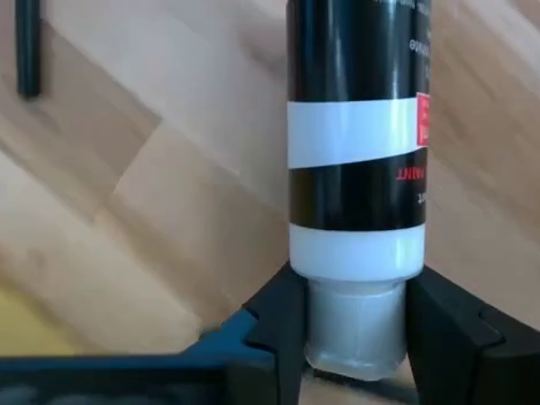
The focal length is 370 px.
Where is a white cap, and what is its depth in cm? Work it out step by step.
Location: (355, 349)
Edge pixels: (309, 330), (403, 330)
Size in the image = 403 - 309 = 94 px
True size ~ 2.3 cm
Depth = focal length * true size / size in the image = 370 * 2.3 / 94 = 9.1 cm
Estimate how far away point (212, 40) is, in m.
0.115
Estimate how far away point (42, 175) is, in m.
0.127
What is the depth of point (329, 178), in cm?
8.1
